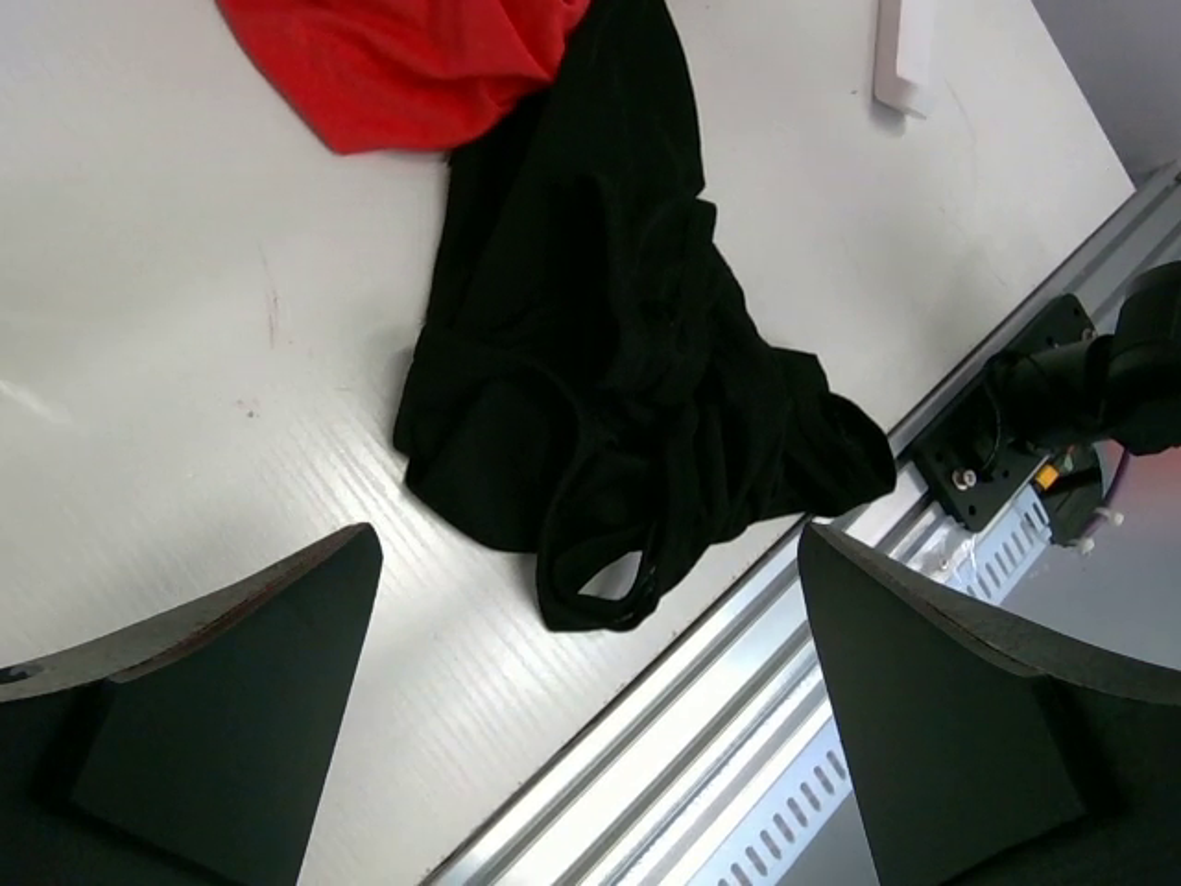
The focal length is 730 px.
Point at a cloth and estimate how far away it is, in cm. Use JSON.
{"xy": [600, 410], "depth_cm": 30.8}
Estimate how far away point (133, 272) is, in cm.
29.1
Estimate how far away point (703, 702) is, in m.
0.363
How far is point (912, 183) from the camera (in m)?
0.474
